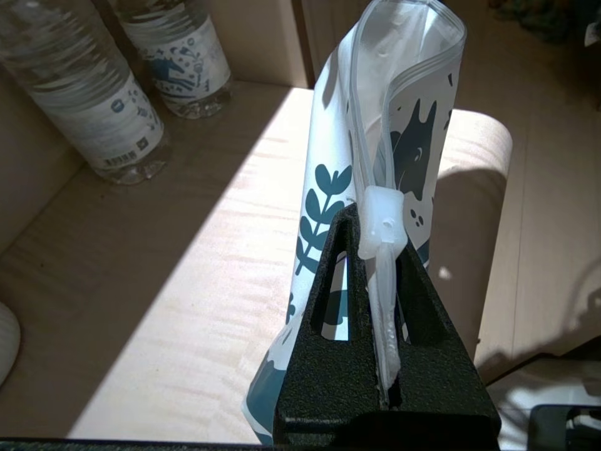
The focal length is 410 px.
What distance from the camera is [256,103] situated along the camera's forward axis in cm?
40.1

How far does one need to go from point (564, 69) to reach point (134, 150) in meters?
1.716

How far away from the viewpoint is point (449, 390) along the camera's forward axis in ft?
0.226

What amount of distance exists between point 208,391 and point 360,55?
0.207 metres

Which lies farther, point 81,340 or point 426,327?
point 81,340

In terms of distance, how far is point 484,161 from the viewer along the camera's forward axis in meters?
0.311

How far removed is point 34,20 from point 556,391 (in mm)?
833

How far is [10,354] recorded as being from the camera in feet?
0.908

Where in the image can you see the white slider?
[381, 217]

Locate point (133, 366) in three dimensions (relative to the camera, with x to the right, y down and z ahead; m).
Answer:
(-0.105, 0.089, 0.265)

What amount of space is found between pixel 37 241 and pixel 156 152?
0.391ft

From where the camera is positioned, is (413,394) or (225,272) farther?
(225,272)

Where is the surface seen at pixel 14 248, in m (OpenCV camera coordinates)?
(-0.231, 0.019, 0.346)

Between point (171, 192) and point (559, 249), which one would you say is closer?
point (171, 192)

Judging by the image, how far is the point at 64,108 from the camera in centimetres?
29.6

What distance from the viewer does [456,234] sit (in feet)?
0.909

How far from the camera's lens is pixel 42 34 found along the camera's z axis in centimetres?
26.2

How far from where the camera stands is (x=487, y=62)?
1.589 meters
